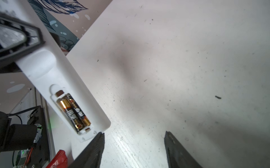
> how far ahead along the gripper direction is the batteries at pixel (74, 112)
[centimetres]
3.2
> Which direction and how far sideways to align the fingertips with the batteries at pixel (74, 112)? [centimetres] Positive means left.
+7.6
